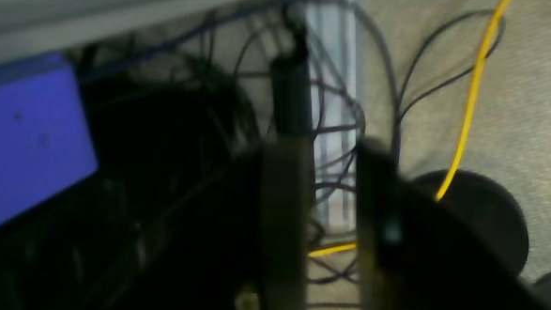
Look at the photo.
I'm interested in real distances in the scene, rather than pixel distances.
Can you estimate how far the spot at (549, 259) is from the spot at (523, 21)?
32.9 cm
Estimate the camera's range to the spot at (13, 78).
17.2 cm
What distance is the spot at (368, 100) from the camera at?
69.3 cm
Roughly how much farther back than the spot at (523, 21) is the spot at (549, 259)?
8.9 cm
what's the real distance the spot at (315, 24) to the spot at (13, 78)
52.2 cm
